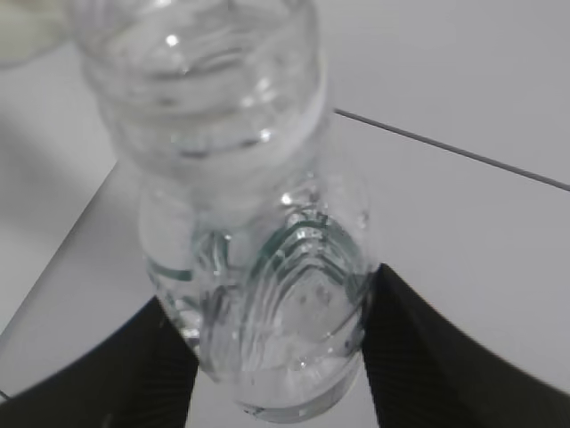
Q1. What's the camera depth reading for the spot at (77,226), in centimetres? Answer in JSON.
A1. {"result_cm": 44.8}

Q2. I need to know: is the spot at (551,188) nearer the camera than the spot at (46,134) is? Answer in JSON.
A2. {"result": true}

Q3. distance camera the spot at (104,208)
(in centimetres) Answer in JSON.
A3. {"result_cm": 45.1}

